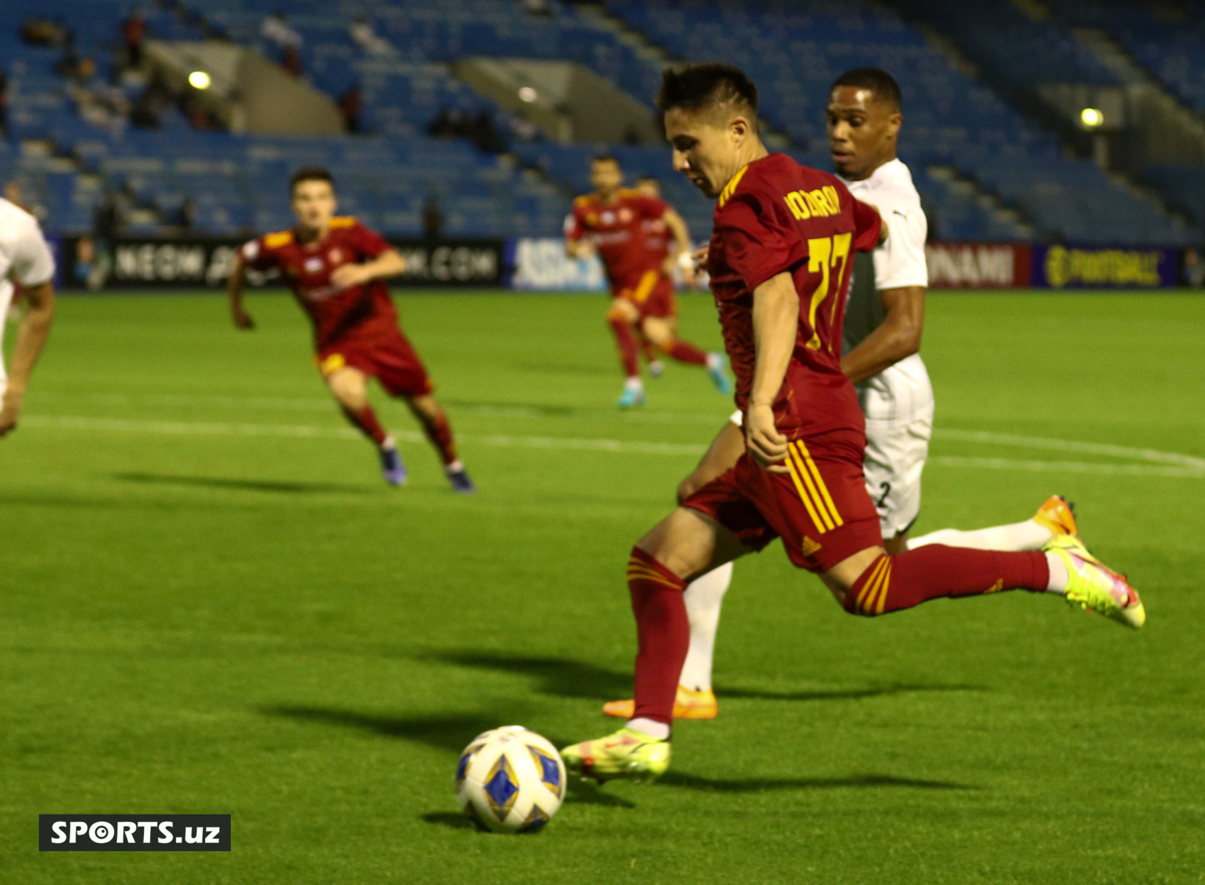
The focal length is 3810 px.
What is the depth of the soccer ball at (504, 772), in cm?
968.7
